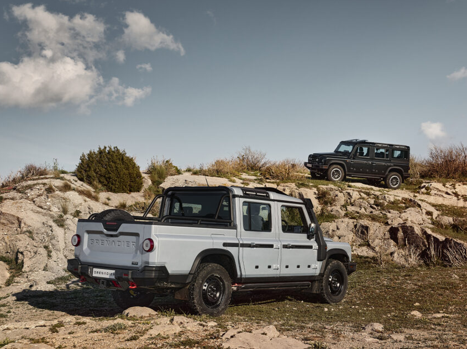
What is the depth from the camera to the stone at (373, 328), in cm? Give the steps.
Edge pixels: (363, 327), (383, 327)
Real size across the line of sight ≈ 31.7 cm
Size in pixels = 383 − 363 = 20 px
Focal length ≈ 440 px
Depth = focal length × real size / size in pixels = 440 × 31.7 / 20 = 697.4 cm
